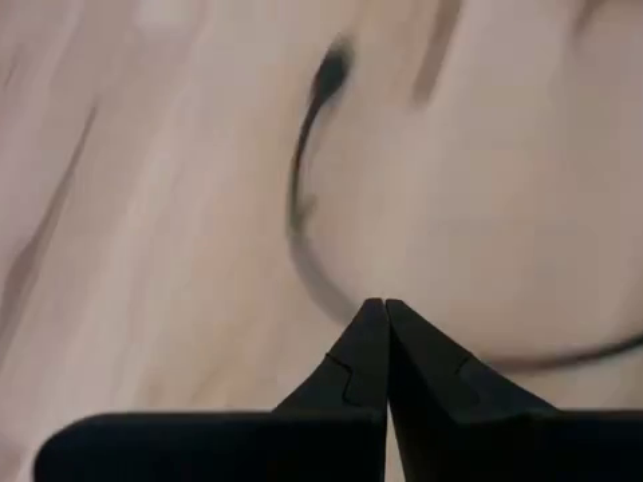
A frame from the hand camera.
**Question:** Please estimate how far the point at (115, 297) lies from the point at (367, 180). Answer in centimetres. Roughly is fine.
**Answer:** 14 centimetres

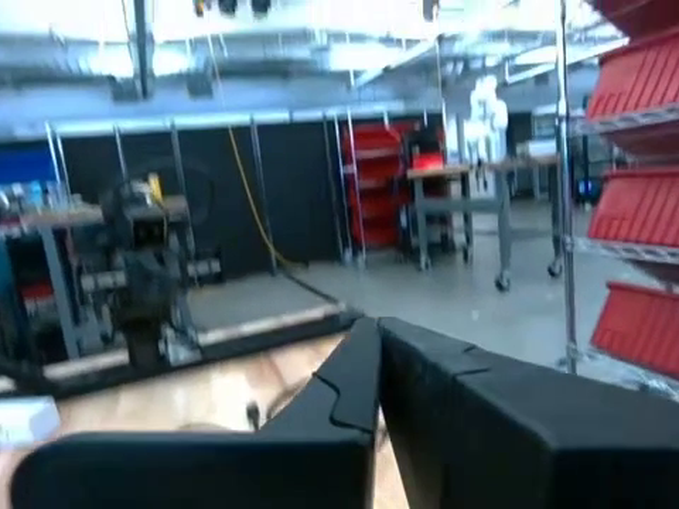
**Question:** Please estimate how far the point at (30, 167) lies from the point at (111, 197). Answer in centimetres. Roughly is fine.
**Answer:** 354 centimetres

